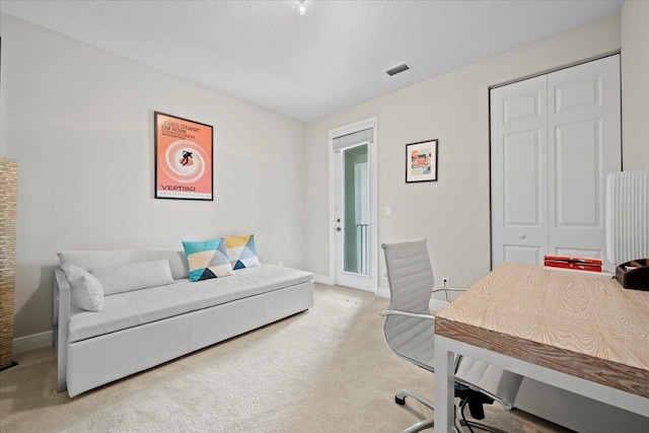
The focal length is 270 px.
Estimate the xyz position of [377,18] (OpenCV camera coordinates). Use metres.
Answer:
(0.44, -1.63, 2.21)

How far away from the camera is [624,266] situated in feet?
4.01

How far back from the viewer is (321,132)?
4434mm

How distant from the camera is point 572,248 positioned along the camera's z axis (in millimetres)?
2395

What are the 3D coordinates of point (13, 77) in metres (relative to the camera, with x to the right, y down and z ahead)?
(-2.52, -1.13, 2.18)

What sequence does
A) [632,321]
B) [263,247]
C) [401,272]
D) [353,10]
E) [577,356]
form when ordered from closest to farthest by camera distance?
[577,356]
[632,321]
[401,272]
[353,10]
[263,247]

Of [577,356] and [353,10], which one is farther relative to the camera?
[353,10]

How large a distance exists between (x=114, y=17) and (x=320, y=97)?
7.35ft

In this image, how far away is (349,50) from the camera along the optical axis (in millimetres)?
2617

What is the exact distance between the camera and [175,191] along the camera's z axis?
3090 millimetres

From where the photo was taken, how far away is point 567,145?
2.42 meters

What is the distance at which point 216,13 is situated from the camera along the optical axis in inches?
84.7

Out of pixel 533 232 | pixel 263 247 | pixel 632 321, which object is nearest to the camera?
pixel 632 321

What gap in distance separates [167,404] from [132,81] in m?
2.98

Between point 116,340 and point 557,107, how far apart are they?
4035mm

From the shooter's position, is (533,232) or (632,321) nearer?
(632,321)

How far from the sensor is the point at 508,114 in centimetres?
273

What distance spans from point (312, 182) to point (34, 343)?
11.9 feet

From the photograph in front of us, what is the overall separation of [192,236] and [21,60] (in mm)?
2050

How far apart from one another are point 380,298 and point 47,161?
3.75 metres

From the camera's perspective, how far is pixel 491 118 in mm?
2824

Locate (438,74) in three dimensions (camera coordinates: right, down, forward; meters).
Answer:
(1.32, -1.64, 3.11)
